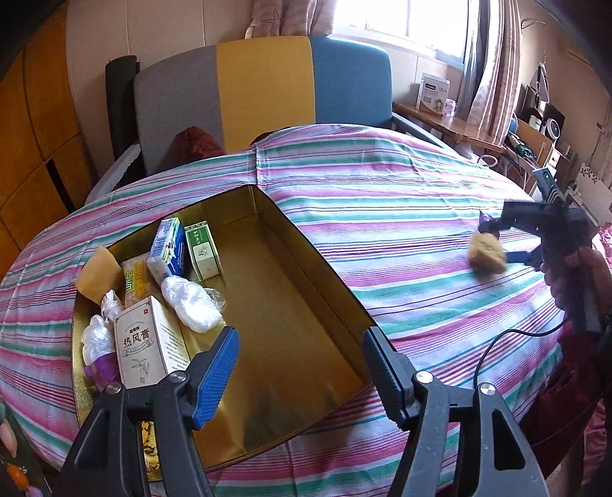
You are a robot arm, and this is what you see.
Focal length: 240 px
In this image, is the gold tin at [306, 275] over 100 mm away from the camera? Yep.
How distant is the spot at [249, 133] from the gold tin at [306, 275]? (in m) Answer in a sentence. The vector from the gold tin at [306, 275] to the spot at [249, 133] has a length of 0.812 m.
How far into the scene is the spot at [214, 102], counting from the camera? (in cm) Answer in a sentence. The range from the camera to the spot at [214, 102] is 71.0 cm.
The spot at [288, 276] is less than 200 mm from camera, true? Nope.
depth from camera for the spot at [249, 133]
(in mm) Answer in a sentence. Relative to the camera, the spot at [249, 133] sits at a depth of 822 mm.
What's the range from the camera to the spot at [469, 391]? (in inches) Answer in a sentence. The range from the camera to the spot at [469, 391] is 2.5 in.
